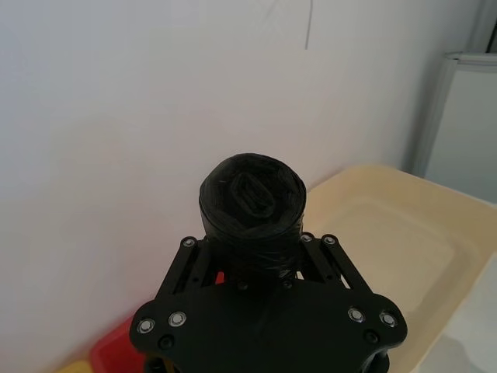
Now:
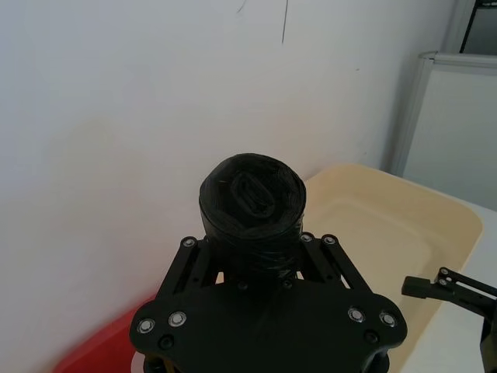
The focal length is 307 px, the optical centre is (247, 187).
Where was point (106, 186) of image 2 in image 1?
[138, 180]
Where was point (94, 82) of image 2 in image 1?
[131, 83]
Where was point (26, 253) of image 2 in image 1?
[66, 241]
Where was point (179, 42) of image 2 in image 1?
[209, 44]
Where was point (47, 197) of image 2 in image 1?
[86, 190]
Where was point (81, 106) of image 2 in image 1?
[118, 105]
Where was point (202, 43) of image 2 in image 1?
[229, 45]
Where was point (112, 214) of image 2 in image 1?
[143, 208]
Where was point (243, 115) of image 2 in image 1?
[266, 114]
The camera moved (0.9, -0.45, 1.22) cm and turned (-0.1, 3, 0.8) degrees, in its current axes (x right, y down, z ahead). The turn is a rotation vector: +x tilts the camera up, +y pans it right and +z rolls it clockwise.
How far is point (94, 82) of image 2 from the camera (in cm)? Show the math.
Match in image 1: (131, 83)
Lens distortion: small
With the camera's turn undone = (131, 83) rotated by (0.1, -3, -0.8) degrees = (111, 82)
Disparity in x = 111 - 94 = 17 px
Pixels from centre = 111 - 247 = -136 px
Depth = (focal length · move right - pixels from centre · move ahead) / disparity = (307 · 0.9 - (-136) · 1.22) / 17 = (276.3 - (-165.92)) / 17 = 442.22 / 17 = 26.0 cm
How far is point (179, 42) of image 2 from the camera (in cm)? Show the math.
Match in image 1: (209, 44)
Lens distortion: small
With the camera's turn undone = (209, 44) rotated by (0.1, -3, -0.8) degrees = (190, 43)
Disparity in x = 190 - 179 = 11 px
Pixels from centre = 190 - 247 = -57 px
Depth = (focal length · move right - pixels from centre · move ahead) / disparity = (307 · 0.9 - (-57) · 1.22) / 11 = (276.3 - (-69.54)) / 11 = 345.84 / 11 = 31.4 cm
